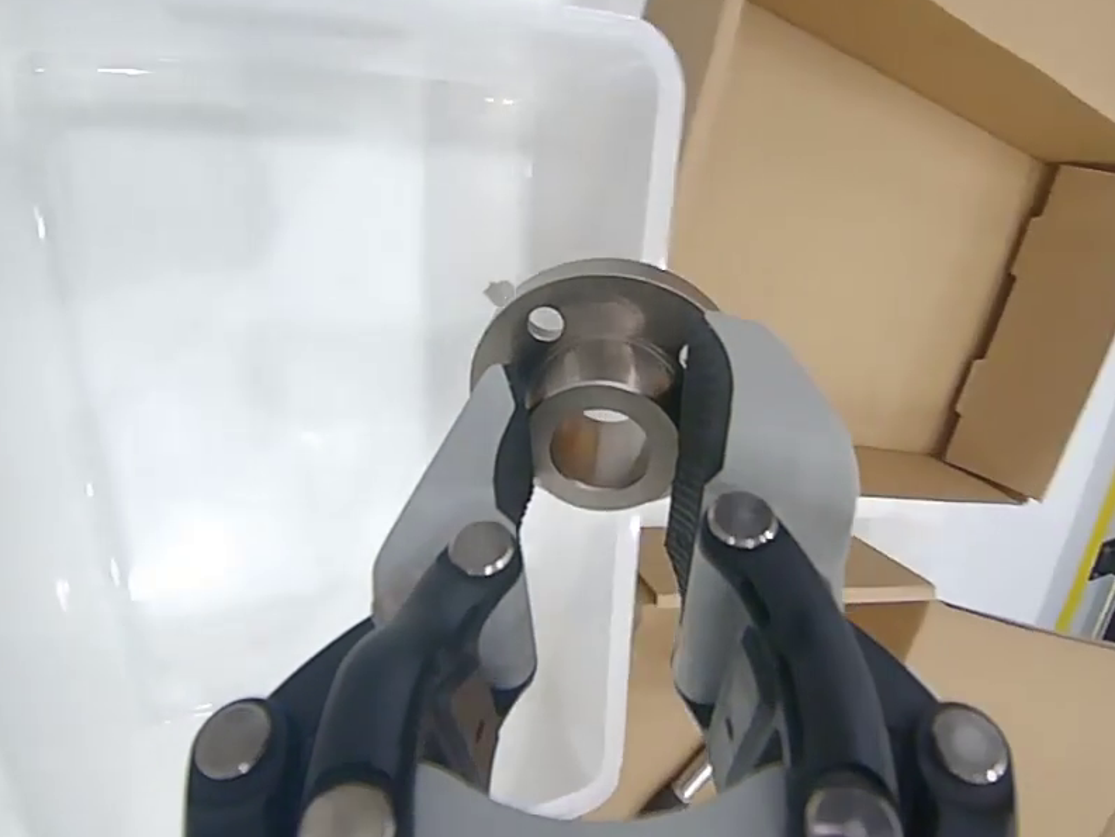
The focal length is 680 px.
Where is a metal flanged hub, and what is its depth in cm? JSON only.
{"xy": [598, 334], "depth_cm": 12.1}
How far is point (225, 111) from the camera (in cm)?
22.7
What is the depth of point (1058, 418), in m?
0.41
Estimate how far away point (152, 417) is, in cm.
24.8
